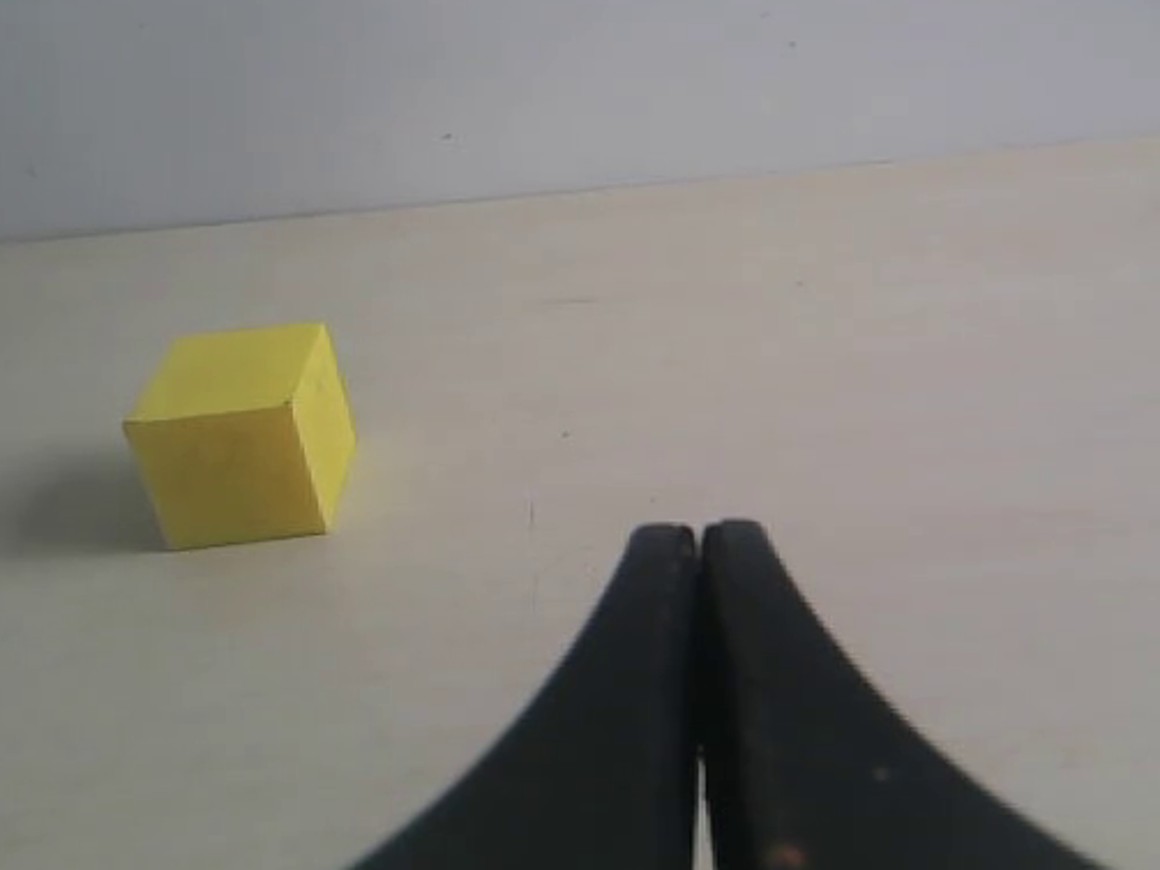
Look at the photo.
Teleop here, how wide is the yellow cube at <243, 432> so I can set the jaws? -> 8.0 cm
